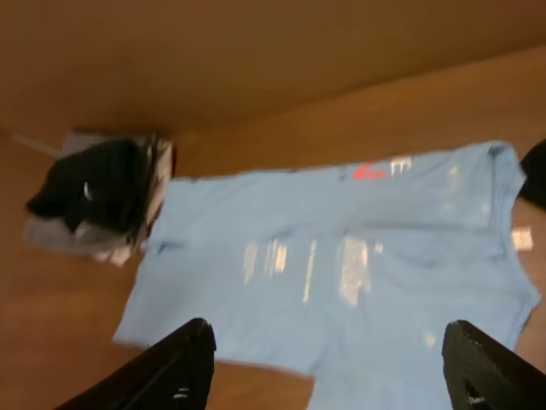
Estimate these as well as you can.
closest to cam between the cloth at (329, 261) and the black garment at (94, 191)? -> cloth
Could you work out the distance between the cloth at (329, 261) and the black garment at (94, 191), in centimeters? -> 50.2
